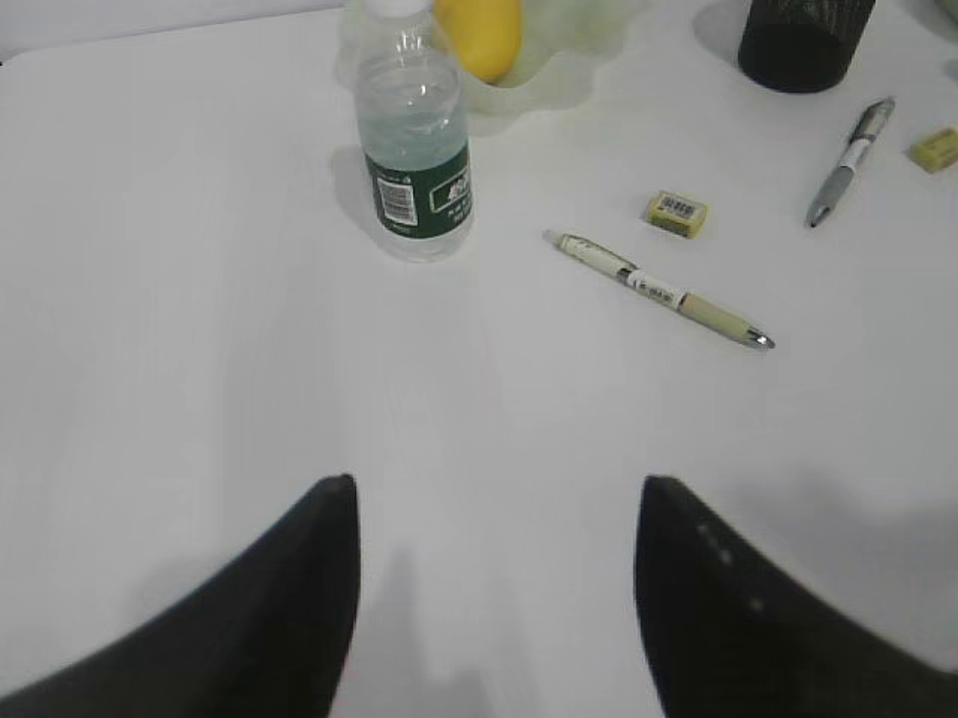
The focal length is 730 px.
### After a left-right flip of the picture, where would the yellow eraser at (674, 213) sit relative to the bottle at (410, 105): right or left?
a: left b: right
a

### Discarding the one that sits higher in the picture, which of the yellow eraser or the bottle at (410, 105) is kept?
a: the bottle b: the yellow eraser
b

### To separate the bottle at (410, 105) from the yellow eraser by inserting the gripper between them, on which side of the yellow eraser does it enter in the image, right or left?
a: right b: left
b

